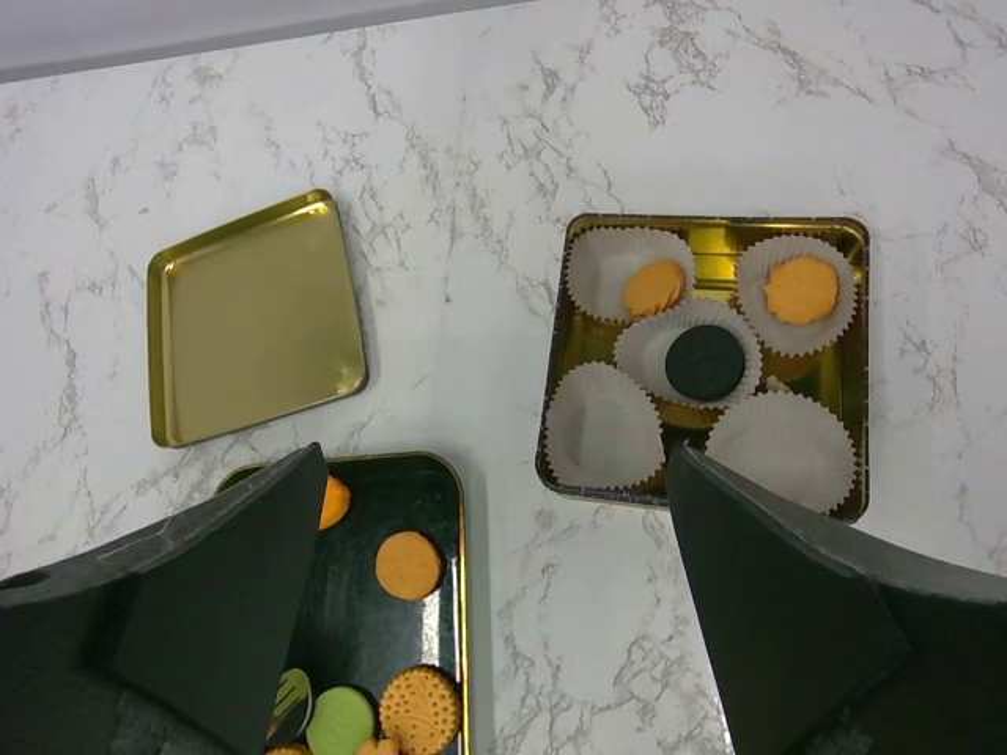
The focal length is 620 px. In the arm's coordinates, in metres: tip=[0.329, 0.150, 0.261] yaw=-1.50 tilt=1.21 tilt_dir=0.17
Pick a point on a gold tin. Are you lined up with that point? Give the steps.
Gold tin: at (254, 323)
Where the gripper would land if it went straight down: (597, 538)
Error right in the image ~ -0.257 m
Error up in the image ~ 0.171 m
Image right, in the arm's axes = (cos(yaw), sin(yaw)) = (cos(-1.50), sin(-1.50)) = (0.071, -0.997)
Image up, in the arm's axes = (-sin(yaw), cos(yaw)) = (0.997, 0.071)
Move = error right * image right + error up * image up = -0.257 * (0.071, -0.997) + 0.171 * (0.997, 0.071) = (0.152, 0.268) m
New position = tip + move = (0.329, 0.150) + (0.152, 0.268) = (0.481, 0.418) m
Length of the move = sqrt(0.152**2 + 0.268**2) = 0.308 m
Lined up (within 0.02 m)? 0.308 >= 0.02, so no
